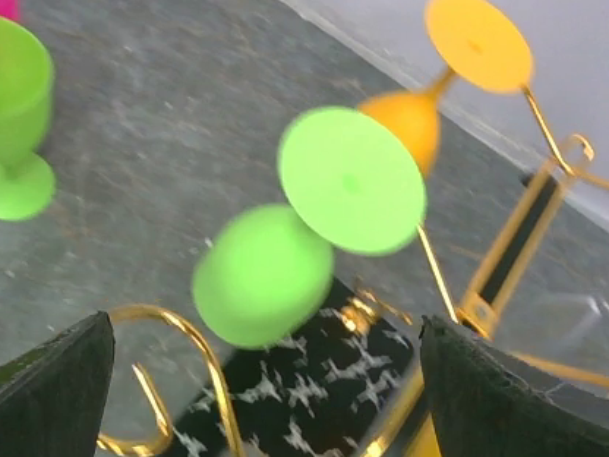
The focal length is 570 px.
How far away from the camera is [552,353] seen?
2.115 ft

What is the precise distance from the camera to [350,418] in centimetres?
51.0

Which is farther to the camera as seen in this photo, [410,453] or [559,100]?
[559,100]

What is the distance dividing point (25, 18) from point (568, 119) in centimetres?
61.3

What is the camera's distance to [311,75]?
2.267 ft

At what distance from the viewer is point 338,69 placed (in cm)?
70.9

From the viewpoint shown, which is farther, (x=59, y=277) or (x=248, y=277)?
(x=59, y=277)

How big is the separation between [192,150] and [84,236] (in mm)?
146

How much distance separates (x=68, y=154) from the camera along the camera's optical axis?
1.782 feet

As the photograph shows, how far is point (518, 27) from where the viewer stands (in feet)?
2.060

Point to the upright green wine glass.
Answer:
(2, 91)

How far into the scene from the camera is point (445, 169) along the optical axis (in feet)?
2.305

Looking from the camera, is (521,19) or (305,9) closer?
(521,19)

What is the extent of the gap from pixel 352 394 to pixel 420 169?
22.2 cm

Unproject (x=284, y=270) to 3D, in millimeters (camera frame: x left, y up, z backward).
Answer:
(12, -24, -324)

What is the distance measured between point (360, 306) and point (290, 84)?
279 millimetres

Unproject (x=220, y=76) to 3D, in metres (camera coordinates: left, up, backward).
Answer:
(0.094, 0.168, -0.644)

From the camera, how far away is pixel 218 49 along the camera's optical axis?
0.660 metres
